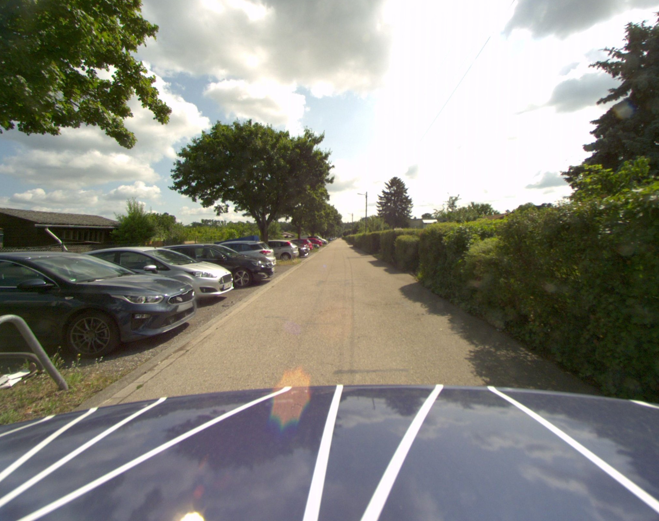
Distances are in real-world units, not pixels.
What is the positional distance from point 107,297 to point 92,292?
33 cm

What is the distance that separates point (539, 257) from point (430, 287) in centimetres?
486

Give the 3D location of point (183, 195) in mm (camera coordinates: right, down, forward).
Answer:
(-7347, -3292, 14988)

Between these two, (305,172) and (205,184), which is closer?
(205,184)

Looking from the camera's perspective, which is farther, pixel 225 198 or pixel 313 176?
pixel 225 198

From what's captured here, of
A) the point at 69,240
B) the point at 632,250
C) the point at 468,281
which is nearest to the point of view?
the point at 632,250

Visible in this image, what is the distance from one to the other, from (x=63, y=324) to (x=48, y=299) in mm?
453

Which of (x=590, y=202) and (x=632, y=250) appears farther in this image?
(x=590, y=202)

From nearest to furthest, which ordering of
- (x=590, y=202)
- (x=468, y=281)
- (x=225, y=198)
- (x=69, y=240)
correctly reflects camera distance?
(x=590, y=202)
(x=468, y=281)
(x=69, y=240)
(x=225, y=198)

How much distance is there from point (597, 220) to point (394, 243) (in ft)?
40.6

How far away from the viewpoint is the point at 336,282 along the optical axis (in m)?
10.6

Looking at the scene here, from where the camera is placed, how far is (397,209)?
74954 millimetres

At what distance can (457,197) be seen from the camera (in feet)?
96.1

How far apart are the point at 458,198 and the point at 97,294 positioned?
3119 centimetres

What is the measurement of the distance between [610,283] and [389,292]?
595 centimetres

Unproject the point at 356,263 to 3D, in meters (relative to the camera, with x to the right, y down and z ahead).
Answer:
(1.66, 0.13, 17.37)

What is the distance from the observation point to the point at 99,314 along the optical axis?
4045 millimetres

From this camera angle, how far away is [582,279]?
287 centimetres

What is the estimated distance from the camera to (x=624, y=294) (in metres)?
2.45

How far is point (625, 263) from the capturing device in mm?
2371

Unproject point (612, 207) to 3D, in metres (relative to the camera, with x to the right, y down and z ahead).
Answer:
(3.69, -0.69, 3.65)

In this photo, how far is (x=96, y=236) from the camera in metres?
14.4

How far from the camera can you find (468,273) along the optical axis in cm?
538
